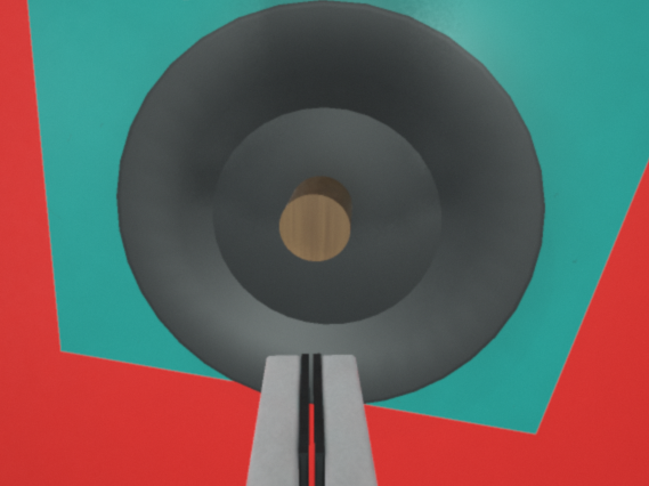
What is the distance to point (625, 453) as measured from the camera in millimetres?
343

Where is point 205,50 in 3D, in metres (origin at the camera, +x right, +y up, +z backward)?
(-0.063, 0.102, -0.237)

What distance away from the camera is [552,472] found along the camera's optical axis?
1.169 feet

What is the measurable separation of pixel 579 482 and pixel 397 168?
0.290 m

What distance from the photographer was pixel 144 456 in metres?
0.388

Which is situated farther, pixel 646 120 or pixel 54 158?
pixel 54 158

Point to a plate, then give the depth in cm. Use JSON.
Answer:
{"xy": [356, 128], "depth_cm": 26.4}

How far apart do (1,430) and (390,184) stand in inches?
15.48

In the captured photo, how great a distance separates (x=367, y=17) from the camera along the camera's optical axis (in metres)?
0.225

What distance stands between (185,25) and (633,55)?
0.806 ft

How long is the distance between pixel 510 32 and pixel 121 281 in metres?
0.294

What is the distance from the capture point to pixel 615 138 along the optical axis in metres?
0.258

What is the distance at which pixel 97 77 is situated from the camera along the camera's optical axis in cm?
26.9

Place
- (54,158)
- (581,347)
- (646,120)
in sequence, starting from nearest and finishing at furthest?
(646,120) < (54,158) < (581,347)

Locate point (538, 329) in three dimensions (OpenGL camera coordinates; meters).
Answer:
(0.145, -0.058, -0.309)

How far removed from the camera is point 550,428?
34.0cm

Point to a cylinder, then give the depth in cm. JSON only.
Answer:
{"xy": [317, 219], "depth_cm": 24.4}

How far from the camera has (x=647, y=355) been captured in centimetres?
31.1

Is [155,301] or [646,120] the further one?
[155,301]
